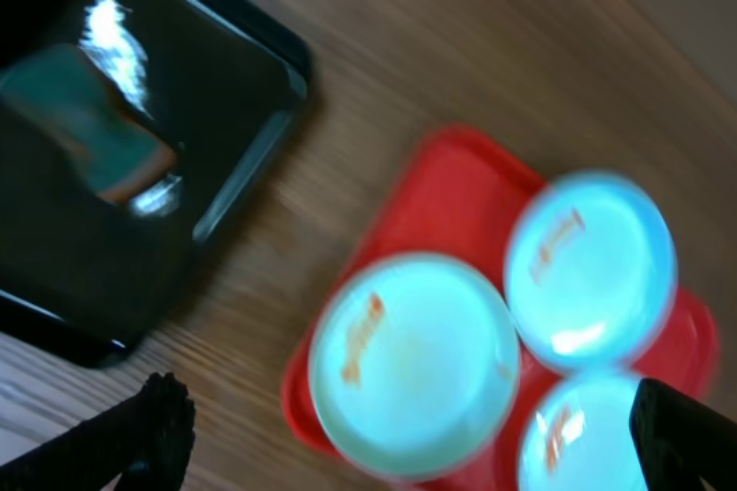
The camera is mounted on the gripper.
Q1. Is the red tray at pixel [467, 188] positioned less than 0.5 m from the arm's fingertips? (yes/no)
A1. yes

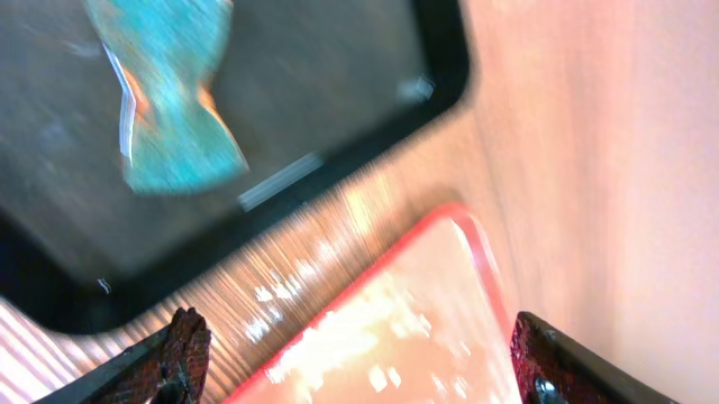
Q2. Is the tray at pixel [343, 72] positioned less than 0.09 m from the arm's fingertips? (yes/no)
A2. no

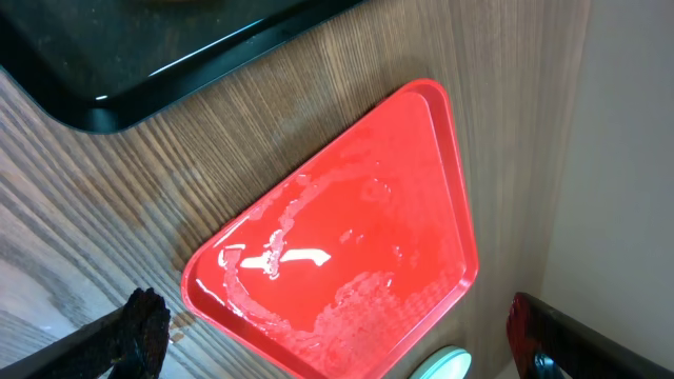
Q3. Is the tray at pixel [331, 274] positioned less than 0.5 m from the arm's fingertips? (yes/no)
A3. yes

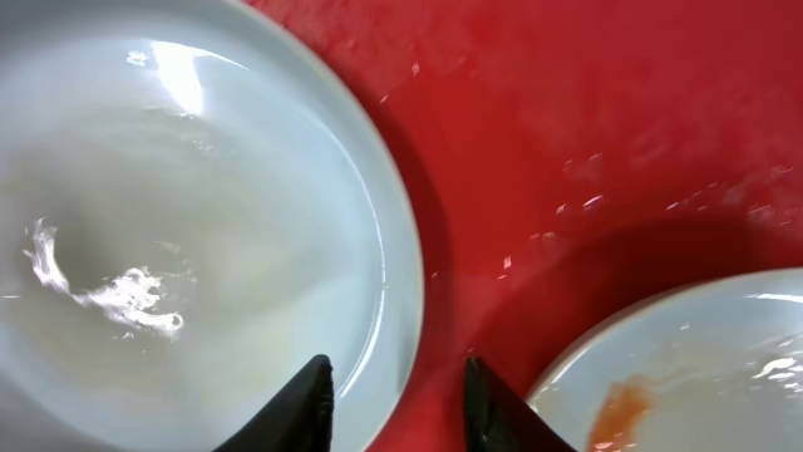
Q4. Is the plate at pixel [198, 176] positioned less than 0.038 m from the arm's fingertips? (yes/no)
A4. no

